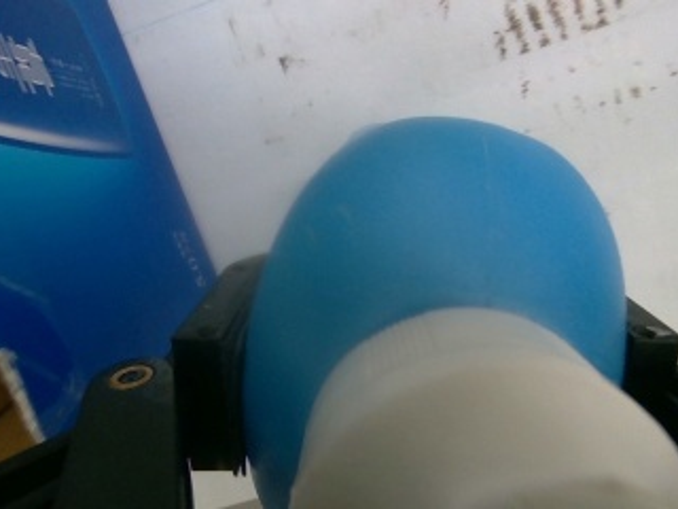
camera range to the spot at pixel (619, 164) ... 261 mm
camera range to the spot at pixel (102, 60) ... 213 mm
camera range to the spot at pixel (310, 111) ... 255 mm
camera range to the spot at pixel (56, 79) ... 171 mm
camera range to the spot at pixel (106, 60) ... 218 mm
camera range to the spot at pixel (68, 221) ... 155 mm
